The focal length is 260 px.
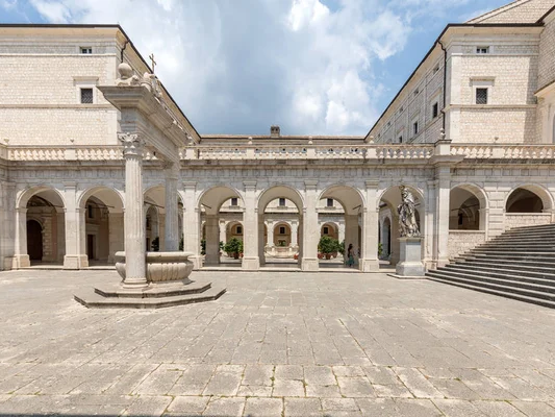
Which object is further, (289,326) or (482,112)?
(482,112)

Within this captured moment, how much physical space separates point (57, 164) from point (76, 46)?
1093 cm

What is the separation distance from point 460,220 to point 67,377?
26808mm

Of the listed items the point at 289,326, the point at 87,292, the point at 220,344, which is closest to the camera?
the point at 220,344

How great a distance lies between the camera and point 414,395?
3.22m

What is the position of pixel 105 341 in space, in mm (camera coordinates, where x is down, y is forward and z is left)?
(2510, 4967, 3233)

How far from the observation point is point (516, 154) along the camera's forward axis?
47.1 ft

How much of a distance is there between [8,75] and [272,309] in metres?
27.7

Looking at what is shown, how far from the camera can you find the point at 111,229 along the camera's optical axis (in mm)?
20571

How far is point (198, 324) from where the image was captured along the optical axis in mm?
5829

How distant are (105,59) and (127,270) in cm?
2049

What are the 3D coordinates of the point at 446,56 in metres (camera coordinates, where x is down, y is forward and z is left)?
(-12.08, 19.80, -13.49)

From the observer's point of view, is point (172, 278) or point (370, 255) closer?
point (172, 278)

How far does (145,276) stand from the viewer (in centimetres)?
773

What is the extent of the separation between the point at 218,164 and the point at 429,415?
15.0 m

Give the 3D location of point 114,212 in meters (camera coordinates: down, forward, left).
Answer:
(0.28, 20.58, 12.76)

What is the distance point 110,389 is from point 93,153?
17.4 m

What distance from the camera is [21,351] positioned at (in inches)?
181

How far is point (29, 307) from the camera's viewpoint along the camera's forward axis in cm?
744

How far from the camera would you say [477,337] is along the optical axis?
5057 mm

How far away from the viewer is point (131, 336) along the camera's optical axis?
5223 mm

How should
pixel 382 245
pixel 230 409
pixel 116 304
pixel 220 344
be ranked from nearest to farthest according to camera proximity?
pixel 230 409, pixel 220 344, pixel 116 304, pixel 382 245

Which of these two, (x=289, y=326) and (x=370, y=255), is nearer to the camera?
(x=289, y=326)
